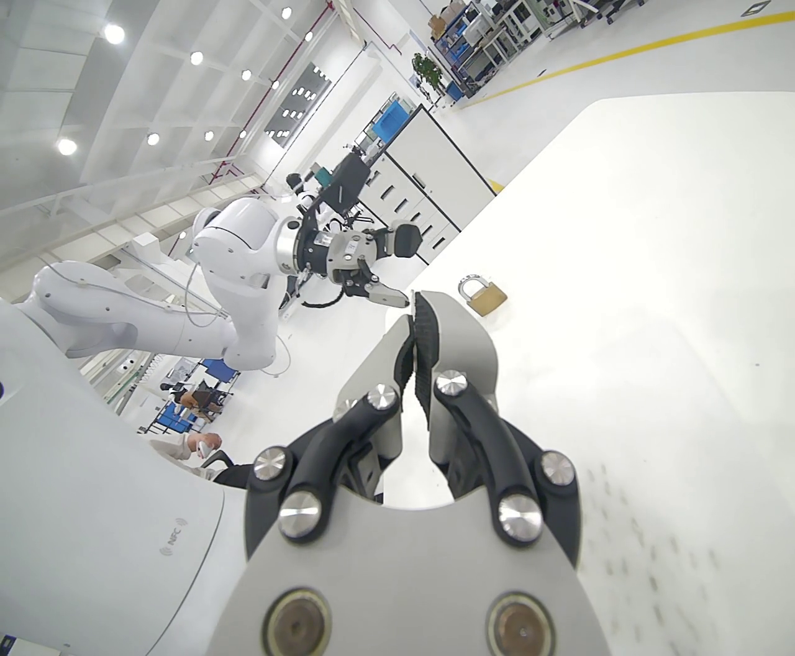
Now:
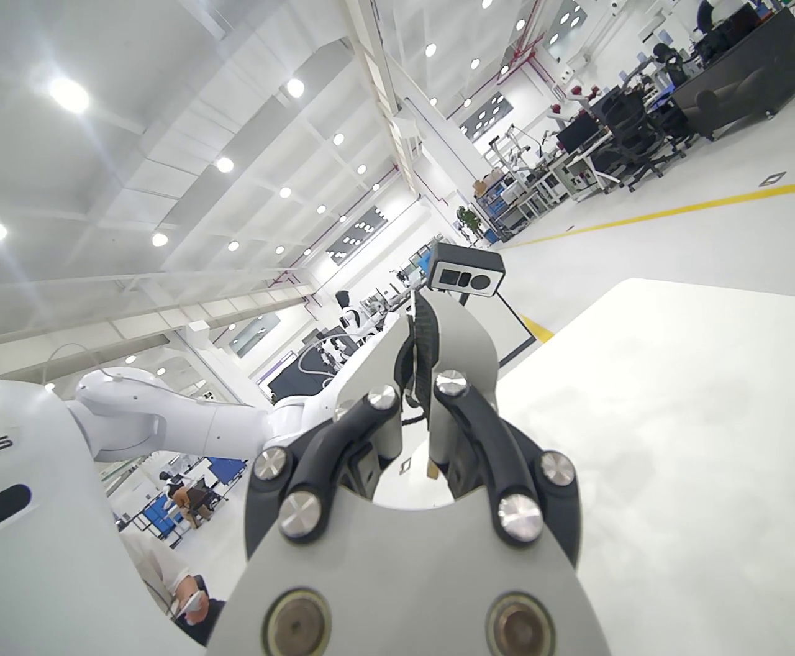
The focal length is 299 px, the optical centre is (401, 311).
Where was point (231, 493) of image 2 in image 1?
[235, 389]
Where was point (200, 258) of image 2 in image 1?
[121, 161]
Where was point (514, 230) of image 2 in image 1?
[480, 81]
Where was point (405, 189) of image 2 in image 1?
[346, 36]
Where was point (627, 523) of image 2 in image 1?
[574, 320]
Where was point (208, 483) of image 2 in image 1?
[210, 384]
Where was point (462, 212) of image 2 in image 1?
[419, 61]
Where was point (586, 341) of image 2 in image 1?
[547, 174]
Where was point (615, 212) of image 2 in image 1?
[592, 49]
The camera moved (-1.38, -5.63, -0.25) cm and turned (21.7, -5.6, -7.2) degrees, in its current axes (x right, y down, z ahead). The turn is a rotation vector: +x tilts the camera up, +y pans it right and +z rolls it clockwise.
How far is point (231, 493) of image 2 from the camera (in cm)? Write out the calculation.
Same point in image 1: (235, 389)
Lens distortion: too large to triangulate
Estimated depth ≈ 504.3 cm
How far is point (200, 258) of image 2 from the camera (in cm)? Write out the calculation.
Same point in image 1: (121, 161)
Lens distortion: too large to triangulate
Estimated depth ≈ 500.4 cm
